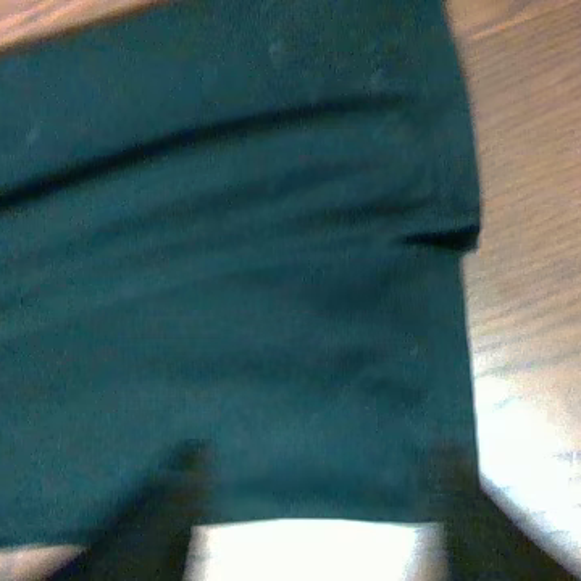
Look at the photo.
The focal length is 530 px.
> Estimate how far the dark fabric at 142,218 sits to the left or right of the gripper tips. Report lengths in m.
0.094 metres to the left
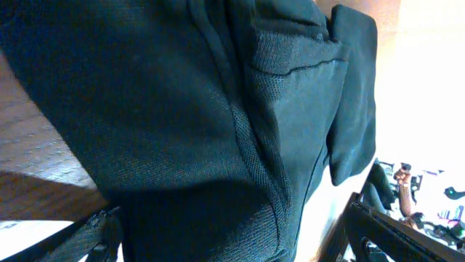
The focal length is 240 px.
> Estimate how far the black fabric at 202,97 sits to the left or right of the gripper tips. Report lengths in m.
0.013 metres to the left
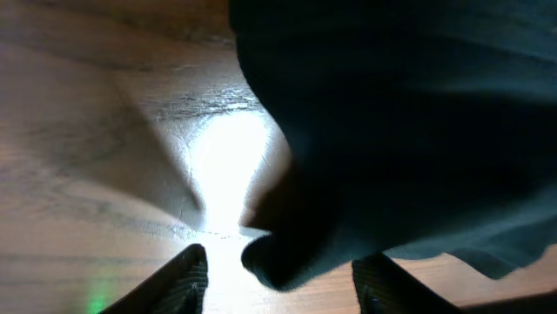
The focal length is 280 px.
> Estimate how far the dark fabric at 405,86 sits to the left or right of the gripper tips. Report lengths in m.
0.034 metres to the right
